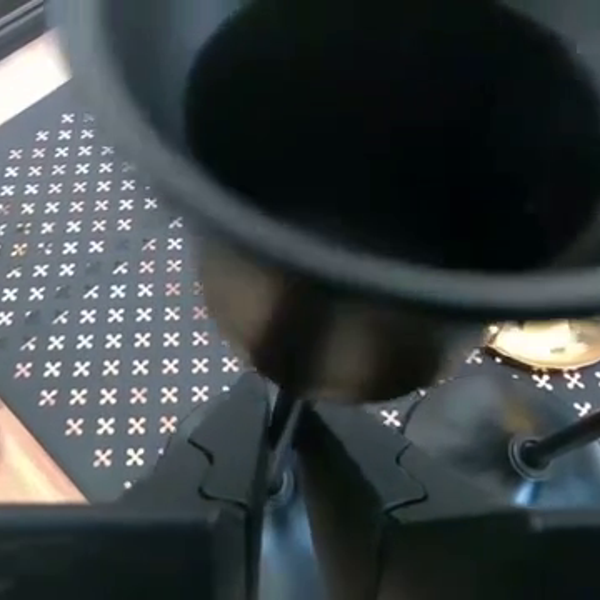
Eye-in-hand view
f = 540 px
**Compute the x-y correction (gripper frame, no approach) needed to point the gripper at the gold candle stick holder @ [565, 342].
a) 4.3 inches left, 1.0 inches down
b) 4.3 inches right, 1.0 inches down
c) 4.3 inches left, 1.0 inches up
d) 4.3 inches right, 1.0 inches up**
b) 4.3 inches right, 1.0 inches down

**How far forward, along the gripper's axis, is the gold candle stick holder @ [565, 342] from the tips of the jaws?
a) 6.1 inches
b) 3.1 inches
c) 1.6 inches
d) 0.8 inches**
b) 3.1 inches

